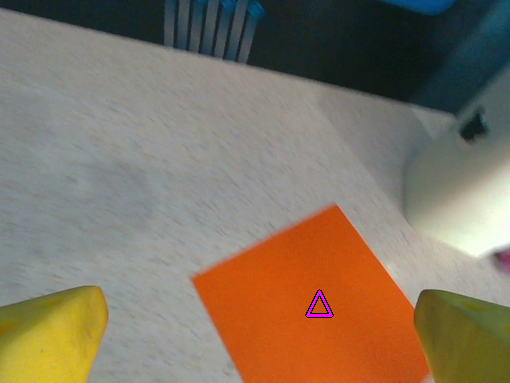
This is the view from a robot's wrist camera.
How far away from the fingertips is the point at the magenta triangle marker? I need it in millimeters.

239 millimetres

